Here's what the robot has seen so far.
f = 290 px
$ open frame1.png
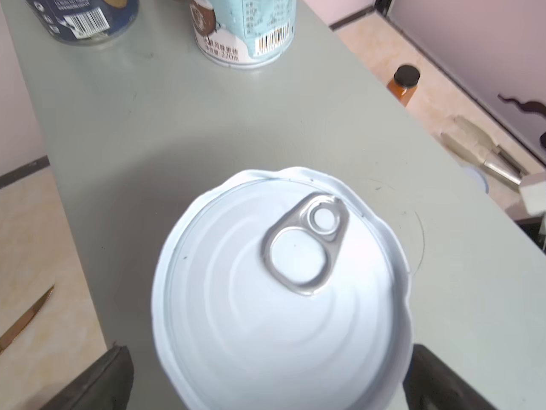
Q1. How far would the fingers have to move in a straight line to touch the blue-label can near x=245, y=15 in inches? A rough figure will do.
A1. 7

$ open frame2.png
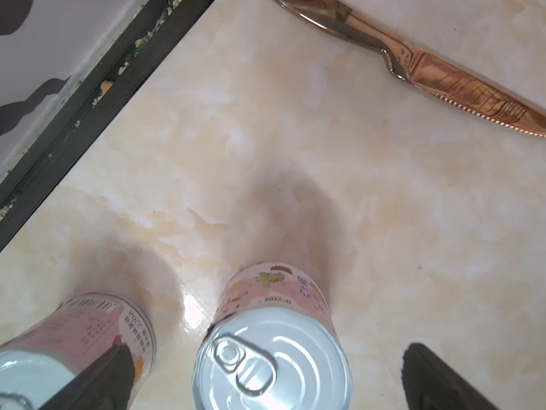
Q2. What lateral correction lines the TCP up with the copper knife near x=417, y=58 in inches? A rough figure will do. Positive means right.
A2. +4

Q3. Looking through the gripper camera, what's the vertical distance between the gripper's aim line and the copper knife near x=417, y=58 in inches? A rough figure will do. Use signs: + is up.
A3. +3

